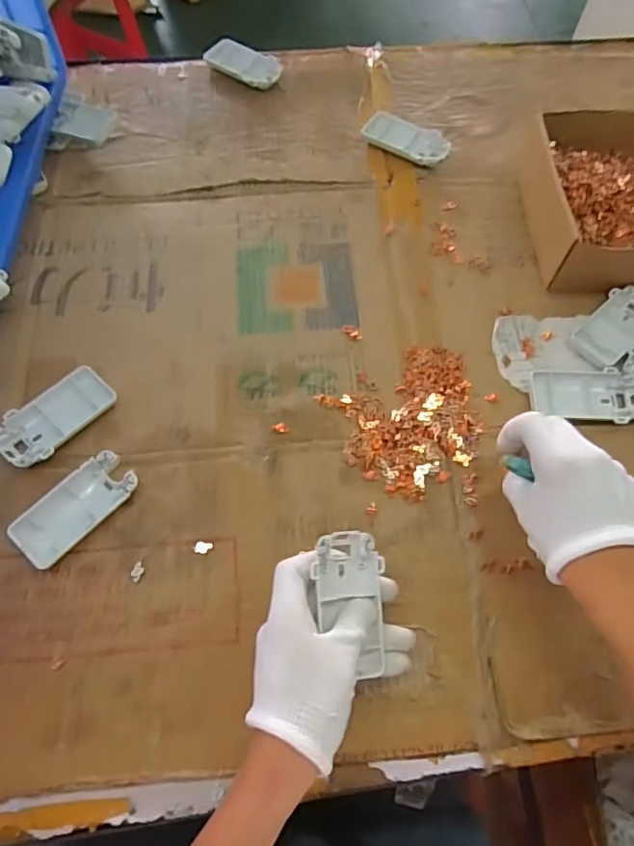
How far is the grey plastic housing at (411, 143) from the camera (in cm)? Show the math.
Opposite edges: (364, 125), (448, 155)
True span ≈ 10.1 cm
Apparent span = √((448 − 364)² + (155 − 125)²) = 89 px
Focal length ≈ 560 px
Depth = focal length × true span ÷ apparent span = 560 × 10.1 ÷ 89 = 63.6 cm
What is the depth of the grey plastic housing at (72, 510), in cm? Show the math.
Opposite edges: (17, 548), (119, 458)
True span ≈ 10.7 cm
Apparent span = √((119 − 17)² + (548 − 458)²) = 136 px
Depth = focal length × true span ÷ apparent span = 560 × 10.7 ÷ 136 = 44.1 cm
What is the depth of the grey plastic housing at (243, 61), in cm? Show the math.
Opposite edges: (208, 49), (277, 82)
True span ≈ 9.4 cm
Apparent span = √((277 − 208)² + (82 − 49)²) = 76 px
Depth = focal length × true span ÷ apparent span = 560 × 9.4 ÷ 76 = 69.3 cm
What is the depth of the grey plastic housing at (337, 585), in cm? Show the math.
Opposite edges: (358, 531), (358, 681)
True span ≈ 10.3 cm
Apparent span = 681 − 531 = 150 px
Depth = focal length × true span ÷ apparent span = 560 × 10.3 ÷ 150 = 38.5 cm
